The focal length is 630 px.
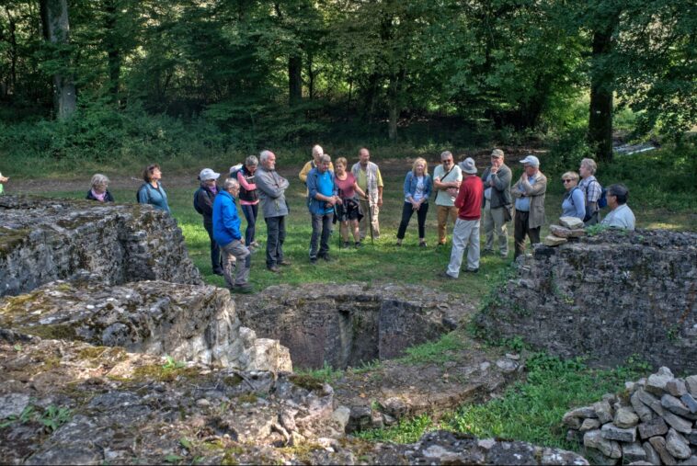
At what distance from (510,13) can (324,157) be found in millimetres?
11774

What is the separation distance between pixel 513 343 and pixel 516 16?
14.6 metres

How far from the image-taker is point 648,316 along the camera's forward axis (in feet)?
23.3

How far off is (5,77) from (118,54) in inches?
229

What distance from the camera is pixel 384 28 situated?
23.5 meters

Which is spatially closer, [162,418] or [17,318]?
[162,418]

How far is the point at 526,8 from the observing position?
60.6 feet

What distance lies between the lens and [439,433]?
419cm

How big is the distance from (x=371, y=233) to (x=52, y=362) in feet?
28.2

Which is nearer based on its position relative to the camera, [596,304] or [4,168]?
[596,304]

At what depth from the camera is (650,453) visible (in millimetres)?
5113

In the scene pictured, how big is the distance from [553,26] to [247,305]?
12884 mm

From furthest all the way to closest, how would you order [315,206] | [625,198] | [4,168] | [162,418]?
[4,168] → [315,206] → [625,198] → [162,418]

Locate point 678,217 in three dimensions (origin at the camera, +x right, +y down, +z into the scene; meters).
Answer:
(8.01, -0.38, 15.22)

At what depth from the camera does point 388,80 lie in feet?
84.1

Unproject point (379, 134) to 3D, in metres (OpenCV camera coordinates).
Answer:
(1.27, -4.06, 25.81)

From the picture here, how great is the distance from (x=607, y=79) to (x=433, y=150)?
28.3 ft

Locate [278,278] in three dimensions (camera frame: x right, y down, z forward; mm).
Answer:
(-1188, 777, 10578)

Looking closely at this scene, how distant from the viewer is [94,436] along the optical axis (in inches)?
146

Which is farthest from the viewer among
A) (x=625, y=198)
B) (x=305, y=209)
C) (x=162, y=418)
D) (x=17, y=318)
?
(x=305, y=209)

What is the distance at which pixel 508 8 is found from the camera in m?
19.9

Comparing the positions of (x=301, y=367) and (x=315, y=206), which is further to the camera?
(x=315, y=206)

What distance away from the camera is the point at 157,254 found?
27.7 ft
